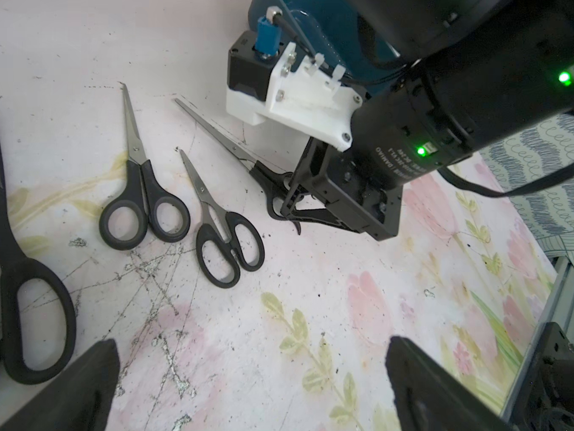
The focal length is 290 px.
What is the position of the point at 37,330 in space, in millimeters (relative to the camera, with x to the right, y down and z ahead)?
(-145, 63, 154)

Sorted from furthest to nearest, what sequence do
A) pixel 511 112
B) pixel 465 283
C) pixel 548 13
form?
pixel 465 283
pixel 511 112
pixel 548 13

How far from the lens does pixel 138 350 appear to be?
18.1 cm

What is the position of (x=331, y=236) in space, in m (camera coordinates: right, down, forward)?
(0.044, 0.020, 0.308)

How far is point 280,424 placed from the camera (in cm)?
21.9

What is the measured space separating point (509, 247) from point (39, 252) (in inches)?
24.39

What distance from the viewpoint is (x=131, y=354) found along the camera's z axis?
0.178 metres

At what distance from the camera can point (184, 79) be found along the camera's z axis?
26.8 centimetres

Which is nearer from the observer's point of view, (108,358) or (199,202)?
(108,358)

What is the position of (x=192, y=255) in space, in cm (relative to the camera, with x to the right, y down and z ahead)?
(-7.5, 2.9, 21.9)

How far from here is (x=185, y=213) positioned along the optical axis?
0.222m

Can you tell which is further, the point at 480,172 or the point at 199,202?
the point at 480,172

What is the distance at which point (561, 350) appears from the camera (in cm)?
45.7

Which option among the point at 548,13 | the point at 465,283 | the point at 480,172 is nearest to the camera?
the point at 548,13

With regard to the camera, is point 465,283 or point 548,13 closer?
point 548,13

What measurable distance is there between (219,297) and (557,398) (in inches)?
16.60

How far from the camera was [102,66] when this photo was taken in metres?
0.225

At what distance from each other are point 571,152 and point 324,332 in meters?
0.598

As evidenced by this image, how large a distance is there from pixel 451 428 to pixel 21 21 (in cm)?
34.2

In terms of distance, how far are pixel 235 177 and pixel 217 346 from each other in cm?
13.5

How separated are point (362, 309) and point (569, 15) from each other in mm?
242

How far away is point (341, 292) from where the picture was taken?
29.2 centimetres

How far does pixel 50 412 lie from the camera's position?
0.210 ft
